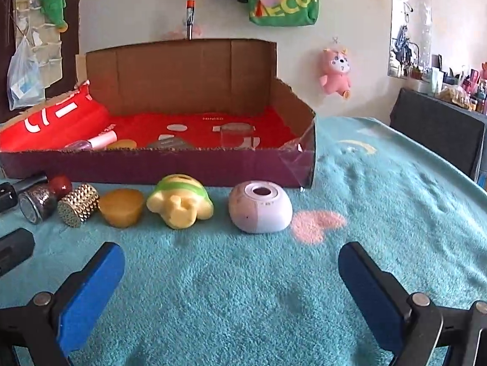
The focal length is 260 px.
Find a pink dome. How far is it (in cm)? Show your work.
Pixel: (260, 206)
Endpoints: (228, 207), (292, 207)
Apparent span = 292 - 228 = 64 px
True span ~ 4.6 cm
Depth = focal length * true span / apparent span = 260 * 4.6 / 64 = 18.7 cm
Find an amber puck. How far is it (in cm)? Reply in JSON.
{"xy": [122, 208], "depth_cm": 17.8}
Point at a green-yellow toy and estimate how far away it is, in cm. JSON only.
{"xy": [181, 202], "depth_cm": 16.9}
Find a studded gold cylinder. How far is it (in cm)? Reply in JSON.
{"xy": [78, 206], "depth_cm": 17.1}
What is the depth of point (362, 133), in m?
0.416
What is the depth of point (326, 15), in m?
1.065
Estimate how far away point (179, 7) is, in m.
1.105
